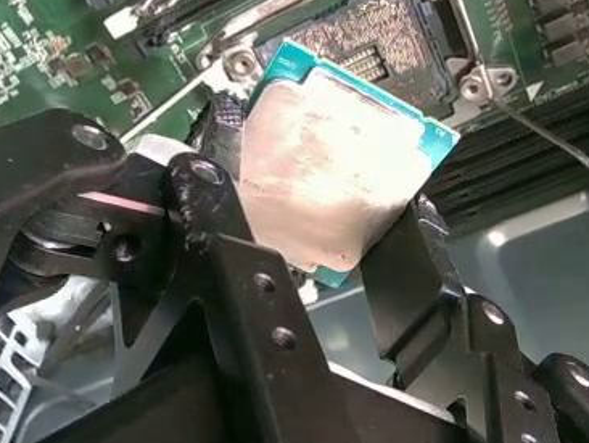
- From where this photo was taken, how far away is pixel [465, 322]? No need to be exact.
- 12 centimeters
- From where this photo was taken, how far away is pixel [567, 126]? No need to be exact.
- 25 centimeters
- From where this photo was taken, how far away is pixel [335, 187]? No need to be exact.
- 14 centimeters
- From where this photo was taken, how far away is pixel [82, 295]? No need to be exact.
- 32 centimeters
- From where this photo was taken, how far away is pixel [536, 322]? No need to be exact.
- 24 centimeters
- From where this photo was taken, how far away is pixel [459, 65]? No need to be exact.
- 23 centimeters
